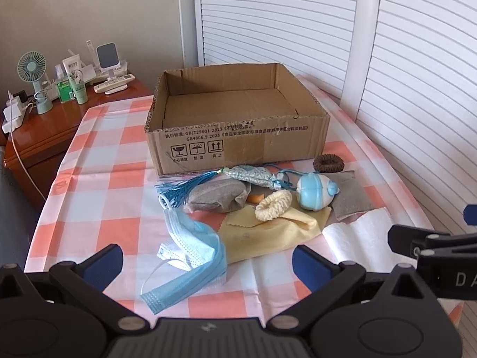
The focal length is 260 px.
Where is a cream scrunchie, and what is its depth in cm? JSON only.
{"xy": [273, 204], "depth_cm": 29.2}
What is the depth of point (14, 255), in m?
0.456
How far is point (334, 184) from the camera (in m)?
0.286
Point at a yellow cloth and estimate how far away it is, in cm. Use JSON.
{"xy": [267, 233], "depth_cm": 28.2}
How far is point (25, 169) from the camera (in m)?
0.571
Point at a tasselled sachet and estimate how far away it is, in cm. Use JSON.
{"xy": [246, 174], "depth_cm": 32.6}
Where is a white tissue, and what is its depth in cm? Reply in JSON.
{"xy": [358, 233], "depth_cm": 27.2}
